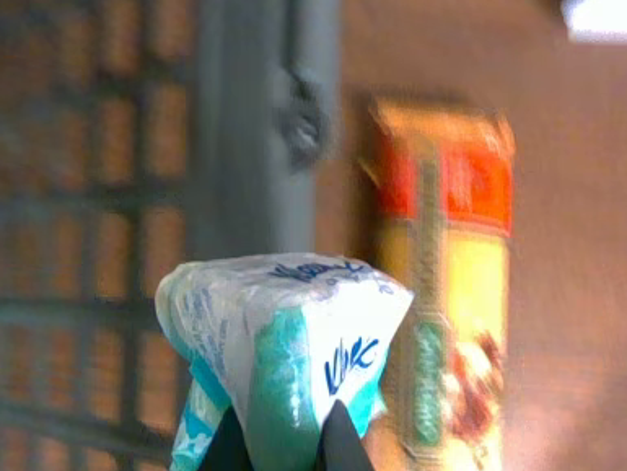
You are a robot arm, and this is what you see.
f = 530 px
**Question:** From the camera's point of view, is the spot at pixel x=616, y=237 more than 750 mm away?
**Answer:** nope

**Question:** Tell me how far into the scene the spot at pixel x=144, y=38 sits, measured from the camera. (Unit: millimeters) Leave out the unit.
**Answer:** 317

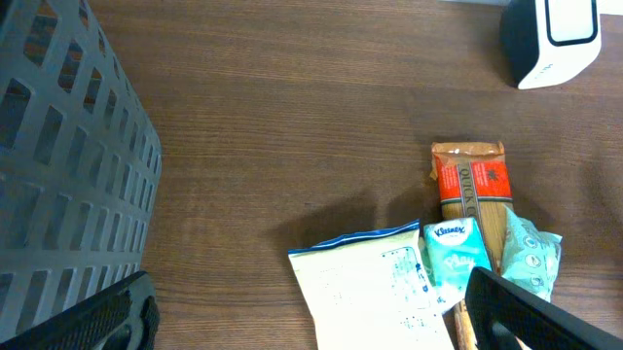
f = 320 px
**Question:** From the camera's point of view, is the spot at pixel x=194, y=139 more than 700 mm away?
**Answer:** nope

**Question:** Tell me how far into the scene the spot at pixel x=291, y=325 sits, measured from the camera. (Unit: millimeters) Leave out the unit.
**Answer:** 332

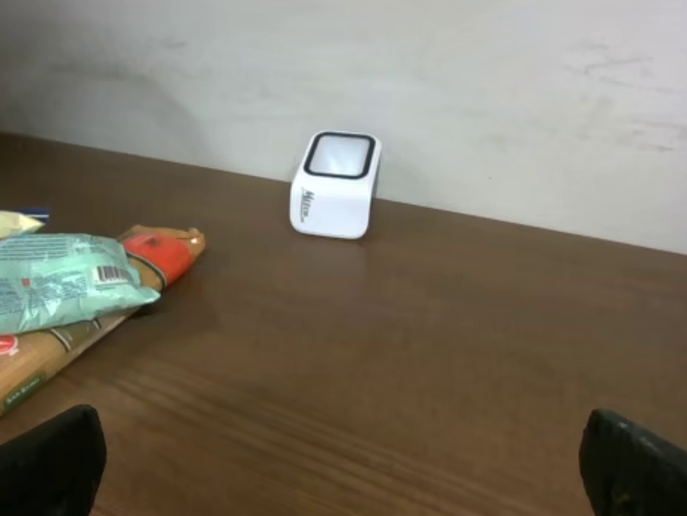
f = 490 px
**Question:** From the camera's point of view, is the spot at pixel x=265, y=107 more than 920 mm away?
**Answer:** nope

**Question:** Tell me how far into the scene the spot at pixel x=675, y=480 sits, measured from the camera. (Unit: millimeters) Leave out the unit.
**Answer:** 70

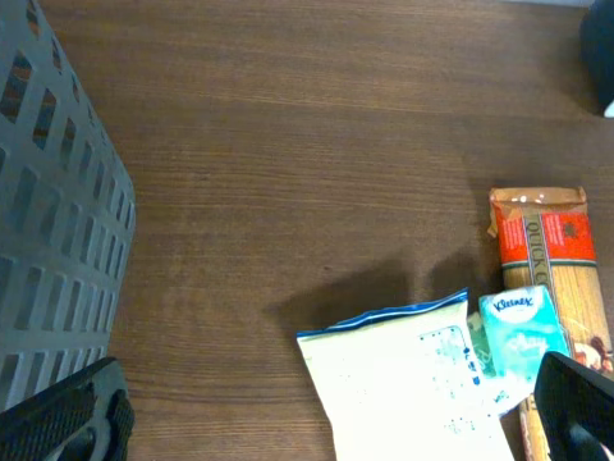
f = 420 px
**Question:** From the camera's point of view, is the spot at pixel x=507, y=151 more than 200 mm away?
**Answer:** yep

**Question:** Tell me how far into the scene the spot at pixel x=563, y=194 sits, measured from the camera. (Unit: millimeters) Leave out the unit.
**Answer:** 358

